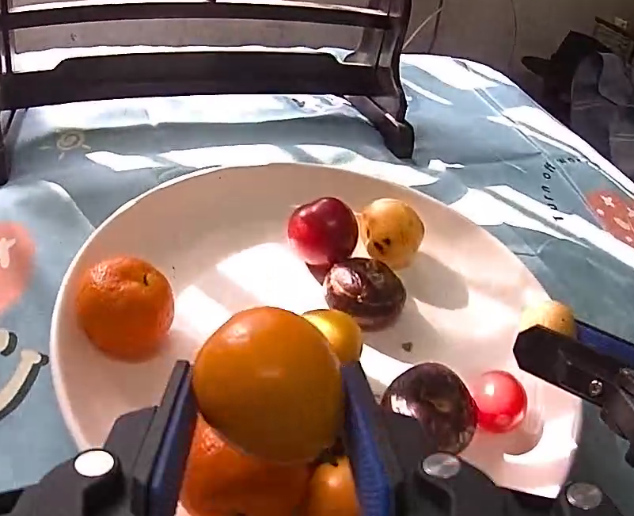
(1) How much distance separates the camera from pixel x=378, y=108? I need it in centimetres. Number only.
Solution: 45.0
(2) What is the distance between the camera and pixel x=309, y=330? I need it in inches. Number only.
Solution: 4.5
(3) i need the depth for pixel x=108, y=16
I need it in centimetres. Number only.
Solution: 31.6
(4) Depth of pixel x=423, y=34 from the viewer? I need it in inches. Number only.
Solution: 41.2
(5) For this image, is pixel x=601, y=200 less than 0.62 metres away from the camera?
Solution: Yes
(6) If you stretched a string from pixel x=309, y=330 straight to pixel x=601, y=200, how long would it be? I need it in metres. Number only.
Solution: 0.423
